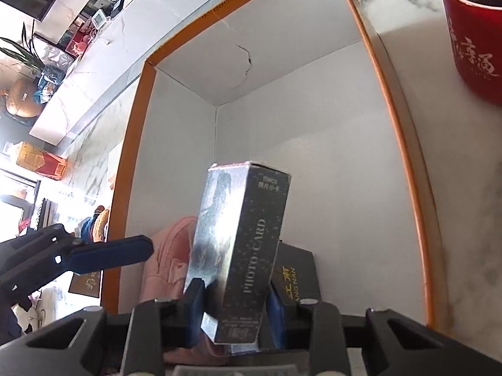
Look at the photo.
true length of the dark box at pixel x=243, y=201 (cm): 6.7
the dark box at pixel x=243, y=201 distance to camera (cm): 11.4
